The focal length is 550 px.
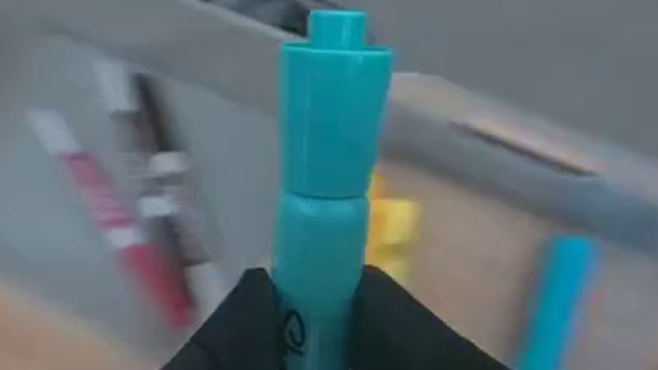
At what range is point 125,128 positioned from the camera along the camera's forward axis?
279mm

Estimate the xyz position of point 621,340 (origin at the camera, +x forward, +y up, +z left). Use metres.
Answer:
(0.271, -0.071, -0.133)

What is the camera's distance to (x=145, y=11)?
234mm

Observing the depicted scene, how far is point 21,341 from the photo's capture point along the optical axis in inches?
10.07

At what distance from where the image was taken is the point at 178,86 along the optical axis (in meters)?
0.286

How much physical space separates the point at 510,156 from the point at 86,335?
212mm

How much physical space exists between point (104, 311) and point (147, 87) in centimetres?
11.6

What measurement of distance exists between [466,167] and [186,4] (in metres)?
0.143

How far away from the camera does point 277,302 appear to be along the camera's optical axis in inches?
3.60

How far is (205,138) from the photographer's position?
28.1 centimetres

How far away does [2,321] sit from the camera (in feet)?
0.844

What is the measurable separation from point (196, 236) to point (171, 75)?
8.7 centimetres

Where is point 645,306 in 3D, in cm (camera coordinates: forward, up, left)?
(27.6, -5.6, -14.5)

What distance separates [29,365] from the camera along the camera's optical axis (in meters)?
0.254

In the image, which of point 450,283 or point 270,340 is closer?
point 270,340

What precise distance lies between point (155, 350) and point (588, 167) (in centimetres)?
20.3

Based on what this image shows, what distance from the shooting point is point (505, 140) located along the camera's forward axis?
22.6cm

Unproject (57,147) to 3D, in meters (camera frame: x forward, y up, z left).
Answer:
(0.275, 0.020, 0.144)

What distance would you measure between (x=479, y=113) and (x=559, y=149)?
0.032 m

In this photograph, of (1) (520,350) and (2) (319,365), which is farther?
(1) (520,350)

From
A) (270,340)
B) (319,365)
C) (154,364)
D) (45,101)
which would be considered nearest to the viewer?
(270,340)

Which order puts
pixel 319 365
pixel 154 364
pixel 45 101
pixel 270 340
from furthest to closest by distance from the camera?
pixel 45 101, pixel 154 364, pixel 319 365, pixel 270 340
